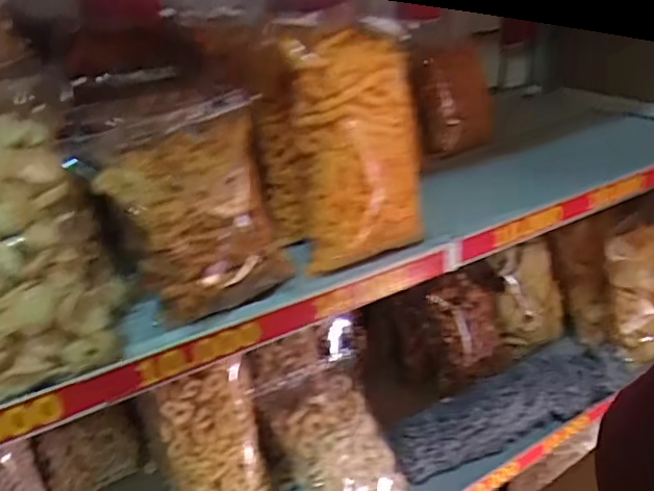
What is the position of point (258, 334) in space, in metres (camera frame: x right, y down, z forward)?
(-0.051, 0.067, 0.442)

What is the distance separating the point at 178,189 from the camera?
0.406 metres

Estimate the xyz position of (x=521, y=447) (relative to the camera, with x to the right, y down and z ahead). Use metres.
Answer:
(0.256, 0.267, 0.776)

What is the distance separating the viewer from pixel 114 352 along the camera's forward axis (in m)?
0.405

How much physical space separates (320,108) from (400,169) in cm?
8.6

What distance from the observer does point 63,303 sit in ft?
1.226

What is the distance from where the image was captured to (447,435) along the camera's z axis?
72.2cm

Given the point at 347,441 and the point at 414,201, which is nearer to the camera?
the point at 414,201

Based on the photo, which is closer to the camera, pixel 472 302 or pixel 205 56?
pixel 205 56

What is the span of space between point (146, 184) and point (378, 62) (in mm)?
192

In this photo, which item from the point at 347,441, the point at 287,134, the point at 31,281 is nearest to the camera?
the point at 31,281

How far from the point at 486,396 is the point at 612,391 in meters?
0.193

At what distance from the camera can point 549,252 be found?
850 millimetres

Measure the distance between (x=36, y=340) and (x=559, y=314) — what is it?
29.98 inches

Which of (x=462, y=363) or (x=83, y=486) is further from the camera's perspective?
(x=462, y=363)

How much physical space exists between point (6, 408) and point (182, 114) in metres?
0.221

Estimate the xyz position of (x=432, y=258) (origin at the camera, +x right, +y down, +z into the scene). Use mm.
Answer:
(91, 11, 504)

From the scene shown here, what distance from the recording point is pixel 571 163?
86.0 cm

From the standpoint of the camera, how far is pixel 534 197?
0.854 meters

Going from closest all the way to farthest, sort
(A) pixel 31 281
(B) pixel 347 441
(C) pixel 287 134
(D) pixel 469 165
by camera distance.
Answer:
(A) pixel 31 281 < (C) pixel 287 134 < (B) pixel 347 441 < (D) pixel 469 165

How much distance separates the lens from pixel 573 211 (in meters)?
0.580

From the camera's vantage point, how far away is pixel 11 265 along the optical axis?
355 millimetres

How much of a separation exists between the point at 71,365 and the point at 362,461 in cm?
39.3
